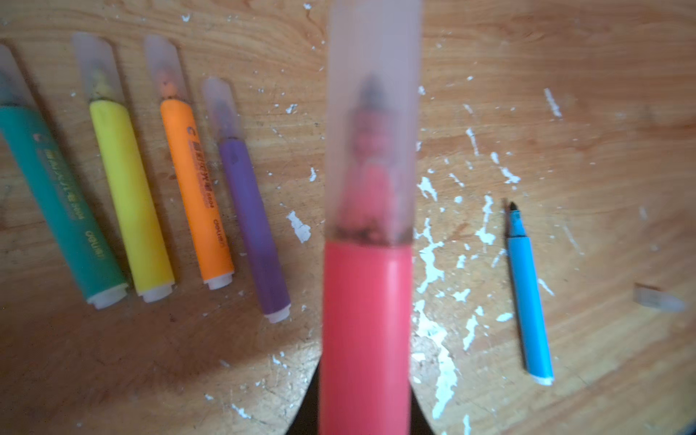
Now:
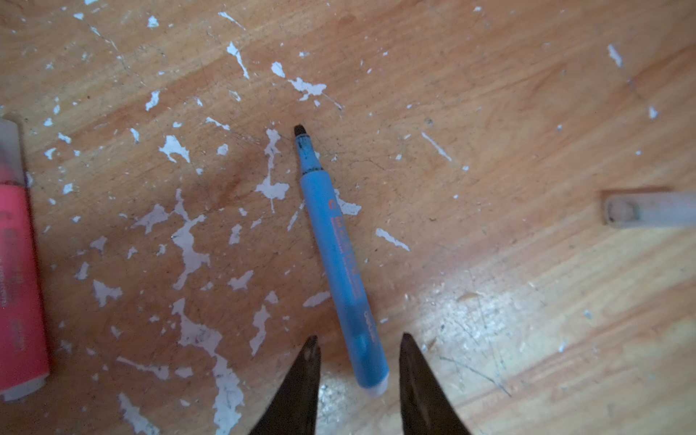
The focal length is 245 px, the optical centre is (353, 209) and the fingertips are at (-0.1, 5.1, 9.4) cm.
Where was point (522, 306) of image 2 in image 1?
[600, 341]
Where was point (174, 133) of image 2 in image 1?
[428, 177]
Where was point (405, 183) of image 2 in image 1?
[554, 253]
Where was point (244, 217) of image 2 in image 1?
[467, 251]
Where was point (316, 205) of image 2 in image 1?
[527, 258]
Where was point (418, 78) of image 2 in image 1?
[564, 192]
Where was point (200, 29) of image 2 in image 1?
[451, 109]
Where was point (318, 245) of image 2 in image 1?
[515, 282]
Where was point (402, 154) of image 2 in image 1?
[554, 235]
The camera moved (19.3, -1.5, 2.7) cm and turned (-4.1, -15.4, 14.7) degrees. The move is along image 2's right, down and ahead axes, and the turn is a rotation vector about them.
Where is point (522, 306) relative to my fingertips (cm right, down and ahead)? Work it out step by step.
In image 1: (600, 341)
Lens distortion: small
Corrected for the turn = (600, 341) rotated by (4.1, 15.4, -14.7) degrees = (815, 269)
Parallax in x = 815 - 522 = 293 px
Pixels from centre = 815 - 353 = 462 px
Depth = (focal length * move right - pixels from centre * move ahead) / parallax = (245 * 19.3 - 462 * 2.7) / 293 = (4728.5 - 1247.4) / 293 = 3481.1 / 293 = 11.9 cm
Right of the camera ≈ 8.2 cm
Down from the camera ≈ 4.5 cm
From the fingertips = (right, down, depth) - fingertips = (8.2, 4.5, 11.9) - (-0.1, 5.1, 9.4) = (8.3, -0.6, 2.5) cm
Between the fingers? no
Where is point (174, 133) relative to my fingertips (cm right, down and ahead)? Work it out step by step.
In image 1: (428, 177)
Lens distortion: small
Corrected for the turn = (428, 177) rotated by (4.1, 15.4, -14.7) degrees = (494, 124)
Parallax in x = 494 - 174 = 320 px
Pixels from centre = 494 - 353 = 141 px
Depth = (focal length * move right - pixels from centre * move ahead) / parallax = (245 * 19.3 - 141 * 2.7) / 320 = (4728.5 - 380.7) / 320 = 4347.8 / 320 = 13.6 cm
Right of the camera ≈ -10.0 cm
Down from the camera ≈ -3.9 cm
From the fingertips = (right, down, depth) - fingertips = (-10.0, -3.9, 13.6) - (-0.1, 5.1, 9.4) = (-9.9, -9.0, 4.2) cm
Between the fingers? no
